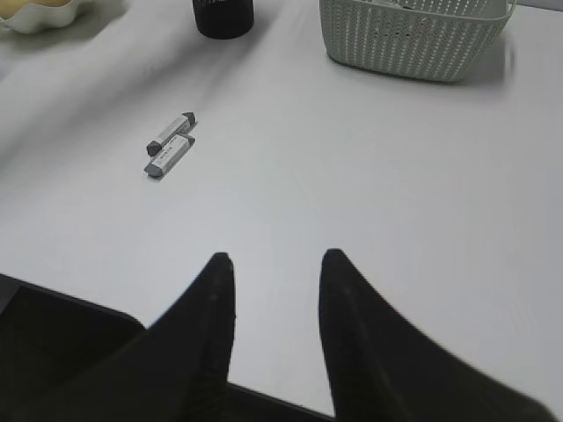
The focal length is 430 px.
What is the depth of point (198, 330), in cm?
8.0
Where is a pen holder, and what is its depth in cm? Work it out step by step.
Position in the image: (222, 19)
Opposite edges: (195, 19), (253, 19)
Apparent size = 253 - 195 = 58 px
True size ~ 7.1 cm
Depth = focal length * true size / apparent size = 430 * 7.1 / 58 = 52.6 cm
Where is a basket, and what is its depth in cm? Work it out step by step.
Position in the image: (431, 40)
Opposite edges: (324, 40), (492, 40)
Apparent size = 492 - 324 = 168 px
True size ~ 17.1 cm
Depth = focal length * true size / apparent size = 430 * 17.1 / 168 = 43.8 cm
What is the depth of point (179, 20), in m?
0.55
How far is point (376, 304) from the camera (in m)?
0.09
